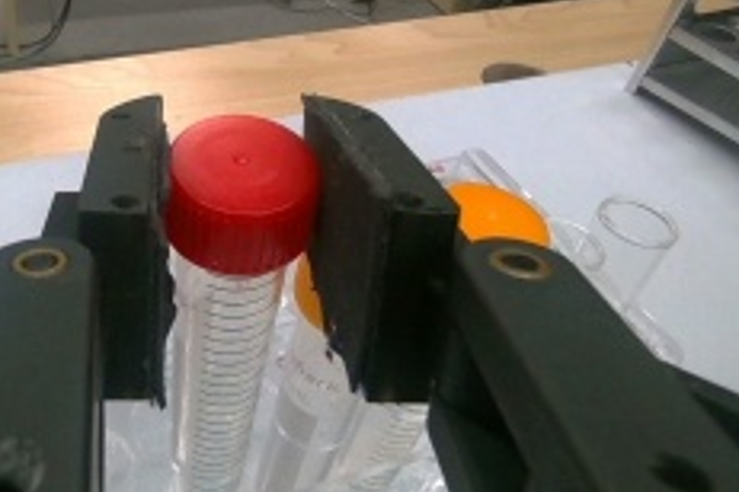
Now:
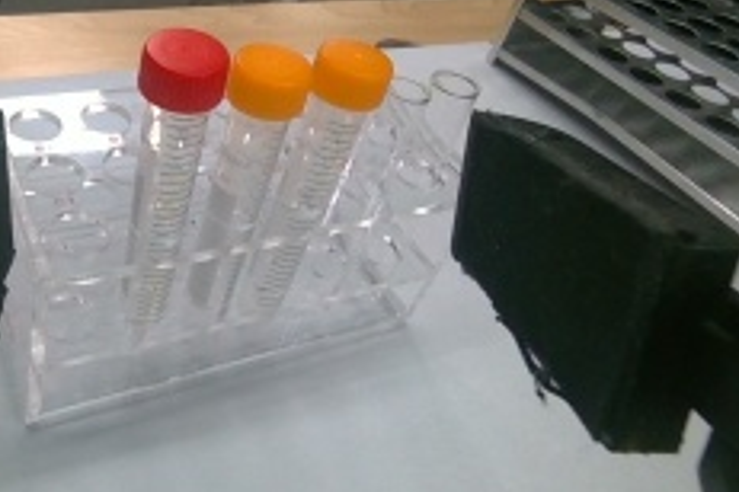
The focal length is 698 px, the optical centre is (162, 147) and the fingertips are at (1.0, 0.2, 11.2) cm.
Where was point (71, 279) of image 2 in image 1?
out of view
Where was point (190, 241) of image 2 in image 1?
[251, 478]
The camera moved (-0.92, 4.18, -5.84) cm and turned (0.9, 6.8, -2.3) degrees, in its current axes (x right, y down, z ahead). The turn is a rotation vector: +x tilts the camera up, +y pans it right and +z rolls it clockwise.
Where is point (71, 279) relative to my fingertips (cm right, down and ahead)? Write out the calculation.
Match in image 1: out of view, so can't triangulate
Estimated depth ≈ 17.8 cm
Right of the camera = (x - centre x) * depth / focal length = (71 - 162) * 17.8 / 698 = -2.3 cm
Down from the camera = (y - centre y) * depth / focal length = (279 - 147) * 17.8 / 698 = 3.4 cm
Offset = (right, down, depth) - fingertips = (-2.3, 3.4, 17.8) - (1.0, 0.2, 11.2) = (-3.3, 3.2, 6.6) cm
Is that point where the fingertips would close? no
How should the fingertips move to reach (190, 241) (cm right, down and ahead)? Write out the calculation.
Match in image 1: (251, 478)
Lens distortion: small
Corrected for the turn = (251, 478) rotated by (-0.9, -6.8, 2.3) degrees = (155, 491)
Parallax in y = 491 - 241 = 250 px
Pixels from centre = 491 - 147 = 344 px
Depth = (focal length * move down - pixels from centre * move ahead) / parallax = (698 * 4.18 - 344 * (-5.84)) / 250 = (2917.64 - (-2008.96)) / 250 = 4926.6 / 250 = 19.7 cm
Right of the camera = (x - centre x) * depth / focal length = (190 - 162) * 19.7 / 698 = 0.8 cm
Down from the camera = (y - centre y) * depth / focal length = (241 - 147) * 19.7 / 698 = 2.7 cm
Offset = (right, down, depth) - fingertips = (0.8, 2.7, 19.7) - (1.0, 0.2, 11.2) = (-0.2, 2.5, 8.5) cm
Is that point where the fingertips would close? no
